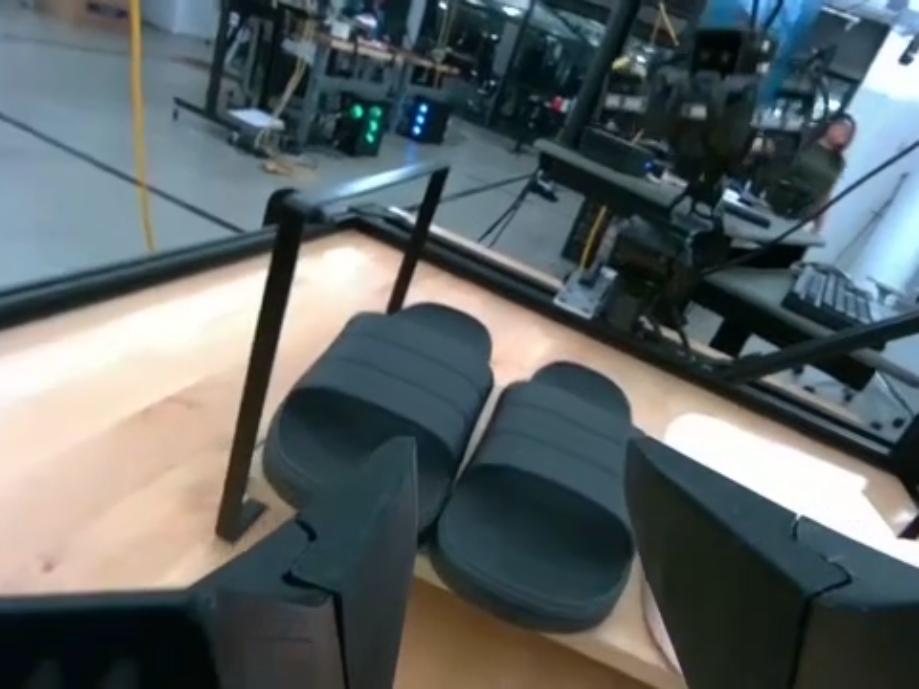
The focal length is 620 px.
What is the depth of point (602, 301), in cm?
81.1
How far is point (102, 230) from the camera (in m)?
2.384
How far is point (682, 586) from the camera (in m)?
0.084
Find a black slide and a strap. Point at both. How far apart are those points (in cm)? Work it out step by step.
Black slide: at (395, 383), depth ≈ 31.5 cm
Strap: at (552, 439), depth ≈ 30.6 cm
Offset across the image ≈ 8.3 cm
Depth offset = 31.5 - 30.6 = 0.9 cm
Distance = sqrt(offset across the image^2 + depth offset^2) = sqrt(8.3^2 + 0.9^2) = 8.3 cm
